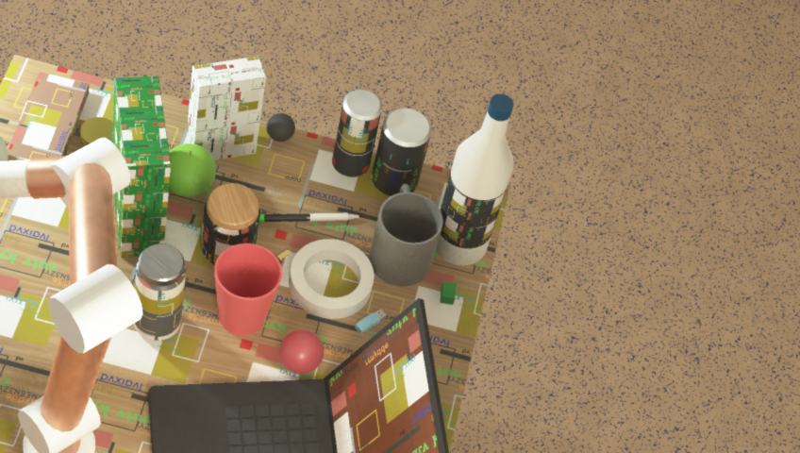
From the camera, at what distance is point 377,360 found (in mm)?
2281

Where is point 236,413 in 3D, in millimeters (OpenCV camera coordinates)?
(-204, 233, 2322)

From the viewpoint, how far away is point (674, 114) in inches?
155.93

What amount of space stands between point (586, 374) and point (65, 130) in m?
1.363

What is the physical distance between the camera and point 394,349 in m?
2.258

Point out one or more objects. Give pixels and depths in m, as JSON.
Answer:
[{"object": "can", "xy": [401, 151], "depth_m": 2.483}, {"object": "plug", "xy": [370, 321], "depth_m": 2.434}]

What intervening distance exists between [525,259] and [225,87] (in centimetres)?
135.7

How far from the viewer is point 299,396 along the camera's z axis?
235.1cm

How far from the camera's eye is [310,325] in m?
2.430

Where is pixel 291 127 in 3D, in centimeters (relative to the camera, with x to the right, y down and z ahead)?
(-15.0, -13.6, 257.4)

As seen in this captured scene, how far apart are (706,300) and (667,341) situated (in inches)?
5.32

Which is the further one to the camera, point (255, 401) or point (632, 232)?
point (632, 232)

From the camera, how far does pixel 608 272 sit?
3.694 metres

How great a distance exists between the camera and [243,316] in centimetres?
235.6

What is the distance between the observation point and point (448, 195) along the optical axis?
7.991ft

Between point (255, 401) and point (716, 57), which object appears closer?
point (255, 401)

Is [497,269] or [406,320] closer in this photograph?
[406,320]

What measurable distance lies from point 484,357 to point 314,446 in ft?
4.107
